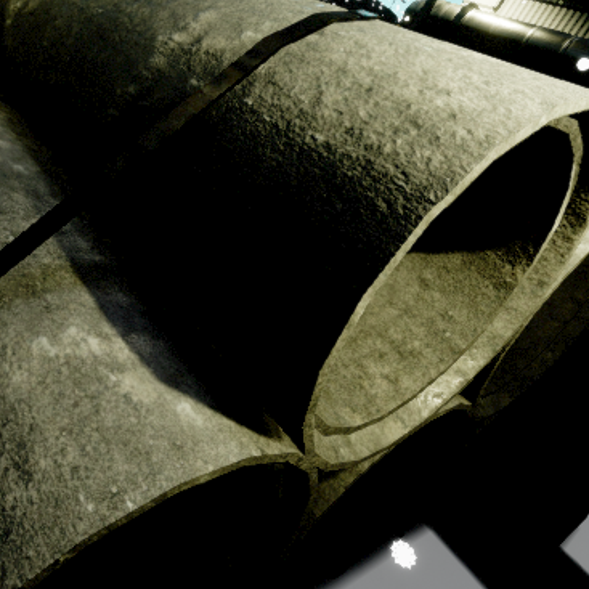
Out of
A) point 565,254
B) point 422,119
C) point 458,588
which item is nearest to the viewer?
point 422,119

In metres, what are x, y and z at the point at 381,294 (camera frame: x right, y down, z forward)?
(0.57, -0.02, 3.74)

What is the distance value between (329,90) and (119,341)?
1.37 meters

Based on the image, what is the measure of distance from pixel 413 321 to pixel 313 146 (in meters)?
1.91

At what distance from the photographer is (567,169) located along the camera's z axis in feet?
9.08

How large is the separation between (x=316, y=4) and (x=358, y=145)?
1.33 meters

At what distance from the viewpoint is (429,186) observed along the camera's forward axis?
1.76 meters

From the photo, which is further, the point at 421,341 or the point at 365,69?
the point at 421,341

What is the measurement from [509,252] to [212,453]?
90.6 inches

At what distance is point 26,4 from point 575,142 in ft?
12.8

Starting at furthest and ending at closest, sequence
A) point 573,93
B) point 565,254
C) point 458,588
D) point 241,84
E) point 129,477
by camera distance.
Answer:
point 458,588
point 565,254
point 241,84
point 573,93
point 129,477

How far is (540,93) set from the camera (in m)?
1.94

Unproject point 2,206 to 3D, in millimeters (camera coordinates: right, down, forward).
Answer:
(-1618, -483, 2589)

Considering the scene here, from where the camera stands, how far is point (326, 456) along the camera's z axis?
2.59 meters

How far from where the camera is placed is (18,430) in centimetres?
173

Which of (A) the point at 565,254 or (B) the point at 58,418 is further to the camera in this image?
(A) the point at 565,254

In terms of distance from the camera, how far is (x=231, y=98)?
223 cm

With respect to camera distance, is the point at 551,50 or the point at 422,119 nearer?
the point at 422,119

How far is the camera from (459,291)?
3546 mm

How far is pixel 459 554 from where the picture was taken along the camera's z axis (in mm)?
6014

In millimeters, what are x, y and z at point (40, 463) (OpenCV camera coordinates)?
(-839, 550, 1666)

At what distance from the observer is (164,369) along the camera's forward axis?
2.12m

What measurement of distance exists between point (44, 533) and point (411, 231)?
1462mm
